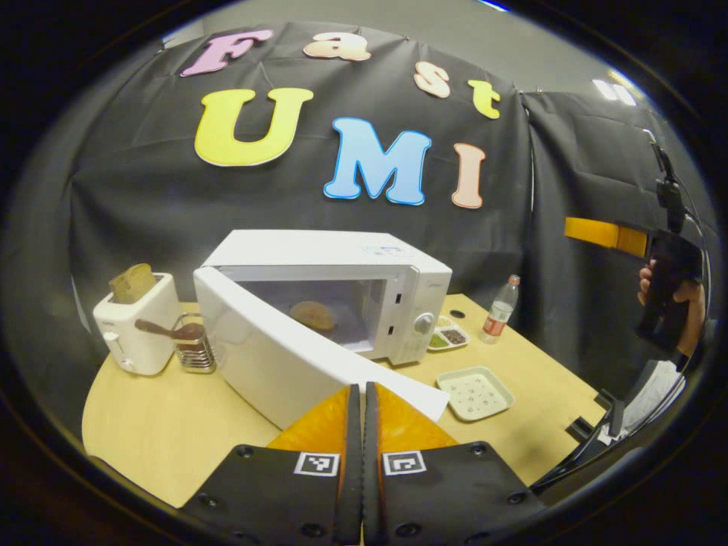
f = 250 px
Need depth of the half-open microwave door at [278, 364] from the camera. (in mm) Reply in plain English.
Answer: That's 191 millimeters.
How long would a straight line from the half-open microwave door at [278, 364] to the spot at pixel [540, 233] be in mm? Reply in plain English.
Answer: Estimated: 1129 millimeters.
Estimate depth: the spot at pixel [540, 233]. (in mm) Reply in plain English.
Answer: Depth: 860 millimeters.
How much distance separates the camera from the spot at pixel [211, 144] in mm? Reply in plain English.
Answer: It's roughly 493 millimeters from the lens.
How far apart are the spot at pixel [379, 447] and the spot at pixel [211, 144] in real space, point to point in mm? Reply in plain English.
Answer: Roughly 783 millimeters.
Which is farther from the spot the photo was taken from, the spot at pixel [255, 155] or the spot at pixel [327, 447]? Reply in plain English.
Answer: The spot at pixel [255, 155].
How far off is the spot at pixel [379, 447] from whoever took this picture in mm? Reply in plain English.
Answer: Around 72 millimeters.
